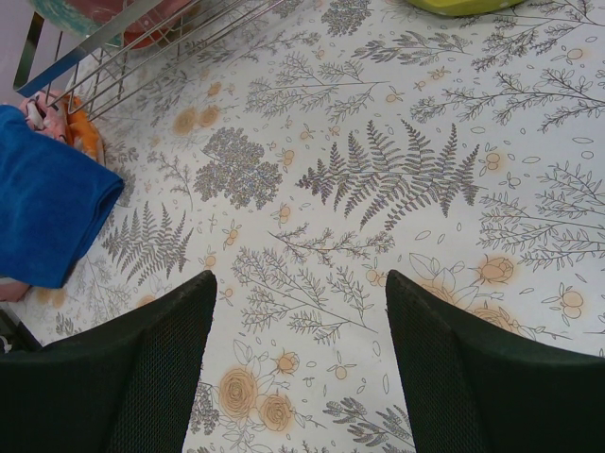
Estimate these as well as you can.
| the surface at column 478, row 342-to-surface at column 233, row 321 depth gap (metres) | 0.261 |
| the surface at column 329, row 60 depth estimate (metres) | 0.378 |
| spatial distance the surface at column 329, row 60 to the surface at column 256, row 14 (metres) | 0.143 |
